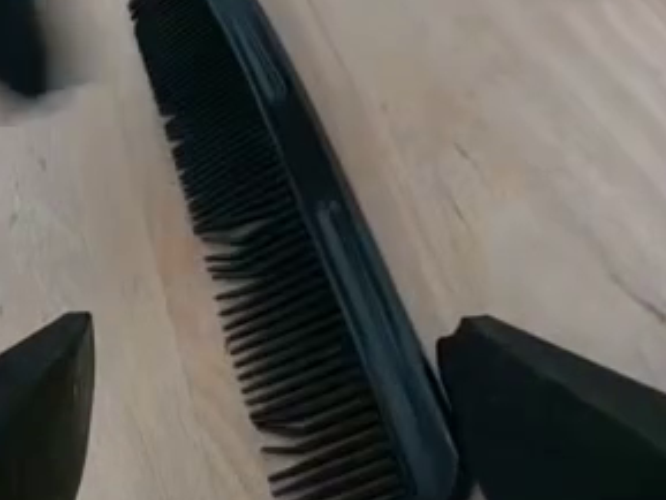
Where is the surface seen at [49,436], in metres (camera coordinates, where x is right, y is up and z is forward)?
(-0.031, -0.021, 0.080)

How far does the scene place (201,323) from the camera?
130 millimetres

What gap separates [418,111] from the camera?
5.11 inches

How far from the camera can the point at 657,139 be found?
0.382ft

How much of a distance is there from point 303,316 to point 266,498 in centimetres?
2.9

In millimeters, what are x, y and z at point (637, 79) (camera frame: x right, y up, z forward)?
(44, 26, 120)

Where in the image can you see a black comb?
[291, 252]

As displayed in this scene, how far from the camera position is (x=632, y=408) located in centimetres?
8.1

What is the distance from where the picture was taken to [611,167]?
0.117 meters

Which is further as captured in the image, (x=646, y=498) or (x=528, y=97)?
(x=528, y=97)

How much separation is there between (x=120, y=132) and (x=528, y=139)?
0.258 ft

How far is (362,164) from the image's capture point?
130 mm

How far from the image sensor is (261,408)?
0.122 metres

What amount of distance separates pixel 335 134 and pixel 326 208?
1.4cm

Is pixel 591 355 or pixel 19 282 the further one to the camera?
pixel 19 282

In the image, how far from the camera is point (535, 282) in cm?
11.5

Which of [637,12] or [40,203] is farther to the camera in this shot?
[40,203]
